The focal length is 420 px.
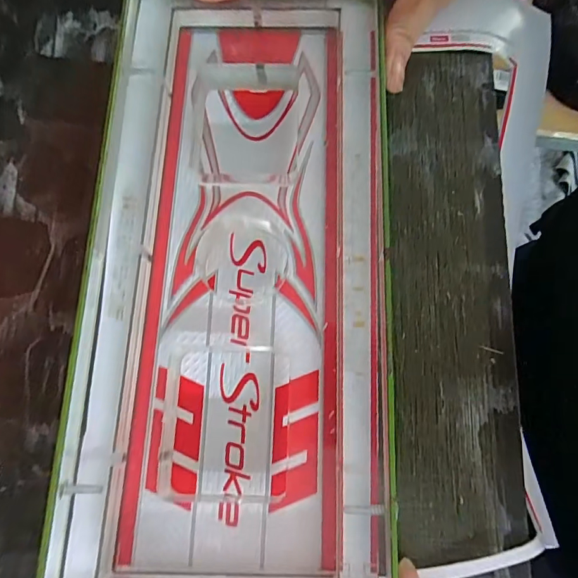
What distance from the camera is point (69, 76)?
0.26 metres

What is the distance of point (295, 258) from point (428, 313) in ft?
0.23

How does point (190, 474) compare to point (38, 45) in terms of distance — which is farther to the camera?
point (38, 45)

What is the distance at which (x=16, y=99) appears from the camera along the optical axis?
257 millimetres

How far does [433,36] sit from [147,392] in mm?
246

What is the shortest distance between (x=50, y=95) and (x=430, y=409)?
10.42 inches

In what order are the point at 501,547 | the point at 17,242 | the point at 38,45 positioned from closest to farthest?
the point at 501,547, the point at 17,242, the point at 38,45

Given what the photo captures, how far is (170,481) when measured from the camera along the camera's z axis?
18.1 centimetres

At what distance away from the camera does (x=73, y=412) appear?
18.3 cm

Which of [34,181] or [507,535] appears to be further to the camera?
[34,181]

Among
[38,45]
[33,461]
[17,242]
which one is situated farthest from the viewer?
[38,45]

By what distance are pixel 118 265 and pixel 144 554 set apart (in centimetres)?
12.6

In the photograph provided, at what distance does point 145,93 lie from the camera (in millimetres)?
228

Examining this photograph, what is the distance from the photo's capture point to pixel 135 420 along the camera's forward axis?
0.19 m

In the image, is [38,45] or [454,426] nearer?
[454,426]

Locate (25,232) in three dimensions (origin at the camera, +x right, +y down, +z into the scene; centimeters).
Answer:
(-13.4, -2.7, 22.9)

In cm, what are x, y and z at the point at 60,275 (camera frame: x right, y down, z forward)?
(-11.3, -0.5, 22.2)

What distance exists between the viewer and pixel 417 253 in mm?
211

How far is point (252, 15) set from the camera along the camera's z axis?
23.5cm

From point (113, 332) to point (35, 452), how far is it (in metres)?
0.07

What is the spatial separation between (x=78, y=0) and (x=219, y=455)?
278 mm

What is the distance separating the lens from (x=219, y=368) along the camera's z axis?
0.20 meters

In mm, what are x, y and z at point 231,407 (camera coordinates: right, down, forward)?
(-26, 56, 192)
